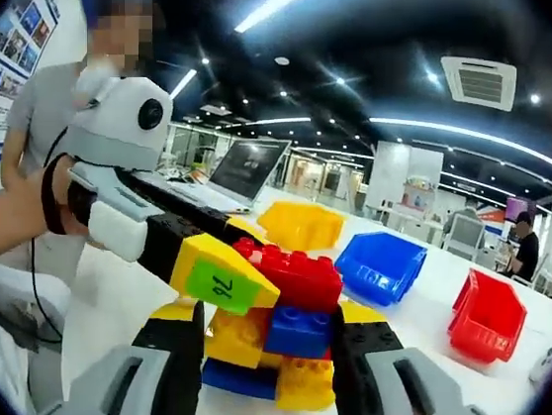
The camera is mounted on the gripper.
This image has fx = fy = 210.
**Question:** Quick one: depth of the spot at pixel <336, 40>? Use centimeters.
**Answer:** 194.2 centimeters

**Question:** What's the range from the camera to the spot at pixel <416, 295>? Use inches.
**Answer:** 11.4 inches

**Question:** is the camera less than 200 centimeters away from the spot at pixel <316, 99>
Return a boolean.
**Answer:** false

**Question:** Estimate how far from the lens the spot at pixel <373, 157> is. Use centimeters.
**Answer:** 490.6 centimeters

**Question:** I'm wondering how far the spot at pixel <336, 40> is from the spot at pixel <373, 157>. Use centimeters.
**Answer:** 353.8 centimeters

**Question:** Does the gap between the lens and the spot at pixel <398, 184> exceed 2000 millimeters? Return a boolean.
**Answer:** true

